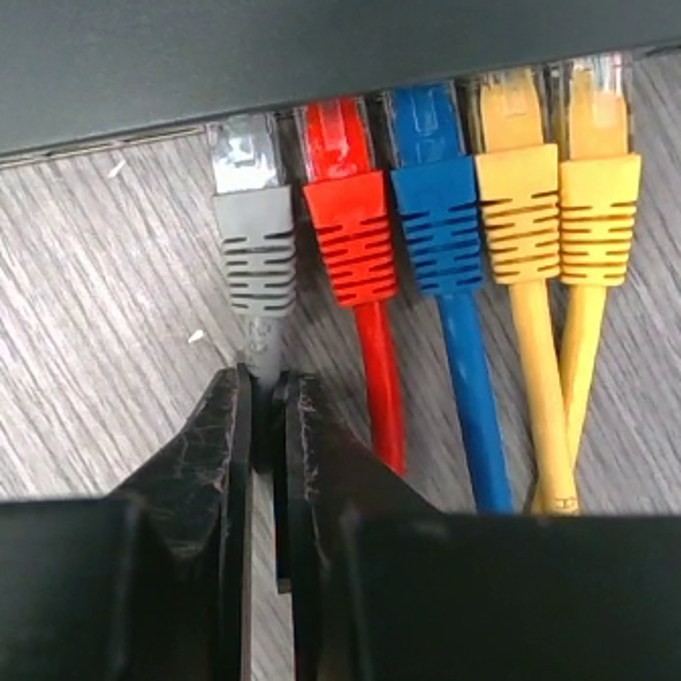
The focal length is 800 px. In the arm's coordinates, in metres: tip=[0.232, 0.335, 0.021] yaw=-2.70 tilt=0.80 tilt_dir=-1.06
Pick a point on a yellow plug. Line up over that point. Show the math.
Yellow plug: at (517, 165)
Going straight down, the gripper lands at: (273, 392)
Gap right in the picture ≈ 0.040 m
Gap up in the picture ≈ 0.041 m
Picture right, in the arm's axes = (cos(yaw), sin(yaw)) = (cos(-2.70), sin(-2.70)) = (-0.904, -0.427)
Picture up, in the arm's axes = (-sin(yaw), cos(yaw)) = (0.427, -0.904)
Move = gap right × picture right + gap up × picture up = 0.040 × (-0.904, -0.427) + 0.041 × (0.427, -0.904) = (-0.019, -0.054) m
Target = tip + move = (0.232, 0.335) + (-0.019, -0.054) = (0.213, 0.281) m
Length of the move = √((-0.019)² + (-0.054)²) = 0.057 m
Lined up before moving (within 0.02 m)? 0.057 ≥ 0.02, so no
